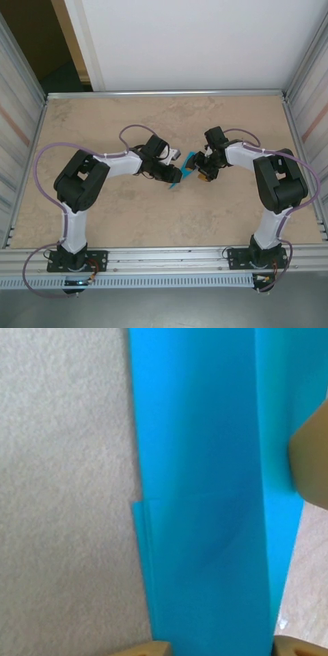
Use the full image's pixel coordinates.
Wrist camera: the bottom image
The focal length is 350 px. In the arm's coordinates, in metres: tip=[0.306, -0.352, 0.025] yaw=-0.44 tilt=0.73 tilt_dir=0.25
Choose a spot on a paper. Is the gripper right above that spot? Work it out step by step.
Paper: pixel (201, 492)
Going straight down, the gripper lands at: (216, 651)
Gap right in the image: about -0.006 m
Gap up in the image: about 0.044 m
Image right, in the arm's axes = (cos(yaw), sin(yaw)) = (cos(-0.44), sin(-0.44)) = (0.905, -0.426)
Image up, in the arm's axes = (-sin(yaw), cos(yaw)) = (0.426, 0.905)
Move = gap right * image right + gap up * image up = -0.006 * (0.905, -0.426) + 0.044 * (0.426, 0.905) = (0.013, 0.042) m
Goal = tip + move = (0.306, -0.352) + (0.013, 0.042) = (0.319, -0.310) m
Distance to move = sqrt(0.013^2 + 0.042^2) = 0.044 m
Lined up (within 0.02 m)? 0.044 >= 0.02, so no
